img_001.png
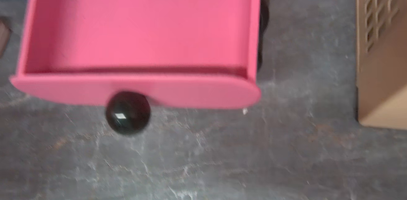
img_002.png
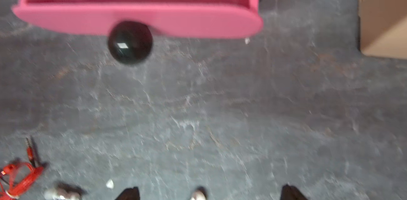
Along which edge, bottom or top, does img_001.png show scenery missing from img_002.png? top
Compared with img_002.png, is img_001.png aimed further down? no
